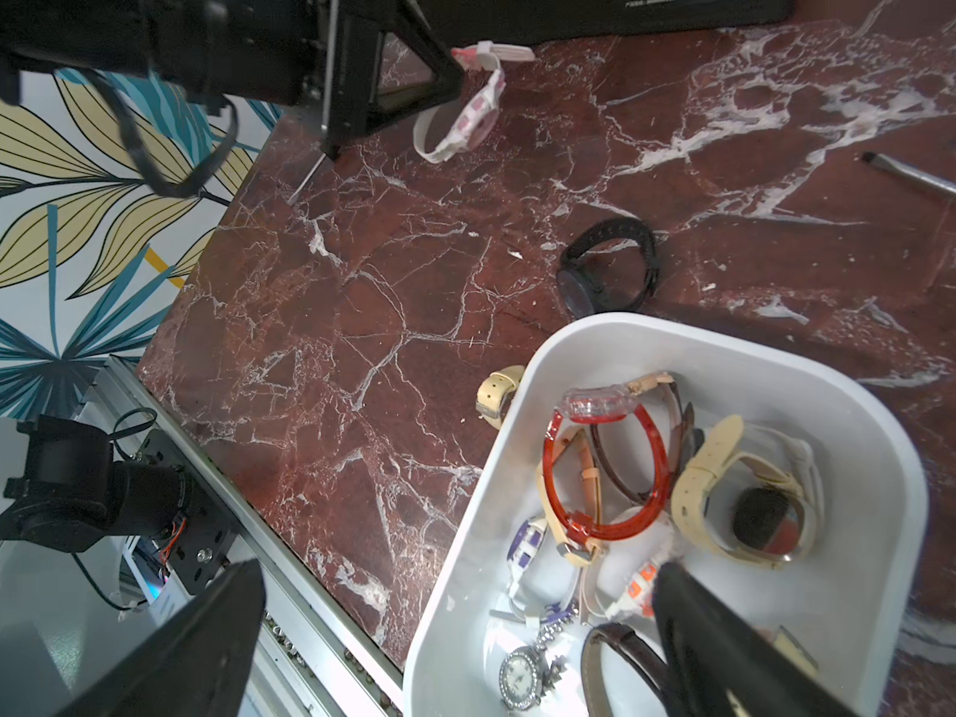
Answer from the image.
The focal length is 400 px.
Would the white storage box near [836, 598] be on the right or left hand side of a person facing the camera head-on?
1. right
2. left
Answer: 2. left
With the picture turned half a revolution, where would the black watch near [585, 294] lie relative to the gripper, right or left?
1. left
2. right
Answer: 1. left
